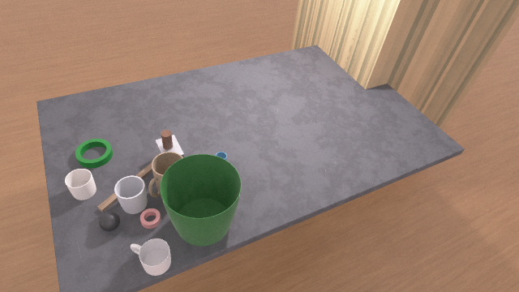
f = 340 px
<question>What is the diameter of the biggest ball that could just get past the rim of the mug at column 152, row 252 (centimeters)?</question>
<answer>6.9</answer>
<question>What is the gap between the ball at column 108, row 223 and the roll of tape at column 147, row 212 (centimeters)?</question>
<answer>5.0</answer>
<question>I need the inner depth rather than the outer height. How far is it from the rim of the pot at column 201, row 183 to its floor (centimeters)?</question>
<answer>16.8</answer>
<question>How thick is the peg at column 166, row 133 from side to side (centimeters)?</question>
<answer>3.0</answer>
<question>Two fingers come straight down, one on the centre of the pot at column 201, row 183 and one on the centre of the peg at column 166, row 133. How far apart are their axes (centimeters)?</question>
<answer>24.5</answer>
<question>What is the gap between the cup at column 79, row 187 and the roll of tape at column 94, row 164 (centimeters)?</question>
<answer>5.3</answer>
